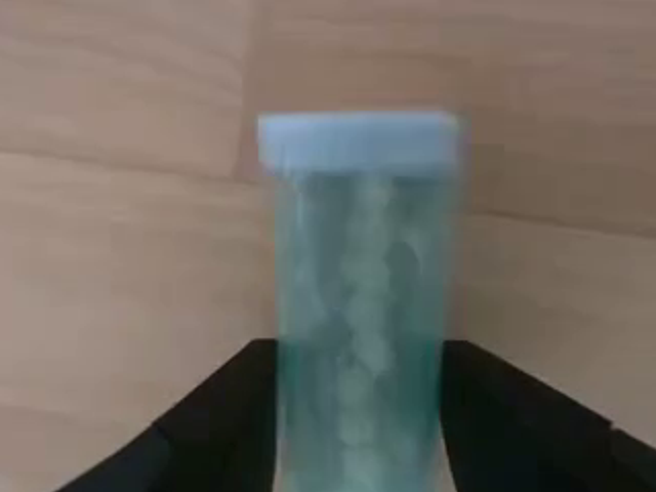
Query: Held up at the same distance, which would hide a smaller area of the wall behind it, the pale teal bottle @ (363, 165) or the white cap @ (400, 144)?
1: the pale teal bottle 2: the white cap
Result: 2
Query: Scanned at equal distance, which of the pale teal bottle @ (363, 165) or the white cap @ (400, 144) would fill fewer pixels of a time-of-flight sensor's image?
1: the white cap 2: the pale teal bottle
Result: 1
